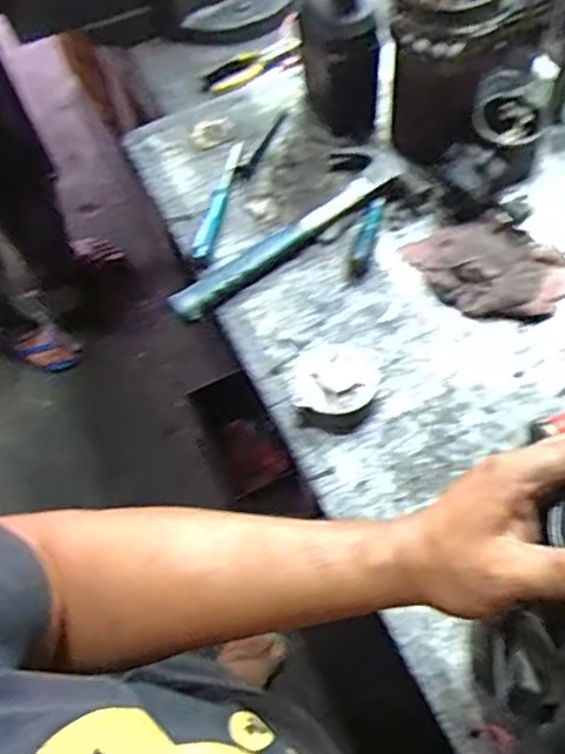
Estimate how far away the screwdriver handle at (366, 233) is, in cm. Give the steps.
Edge pixels: (378, 197), (353, 279)
Real size ≈ 10.3 cm
Size in pixels = √((378 - 353)² + (279 - 197)²) = 86 px
Focal length ≈ 690 px
Distance = focal length · real size / size in pixels = 690 · 10.3 / 86 = 82.6 cm
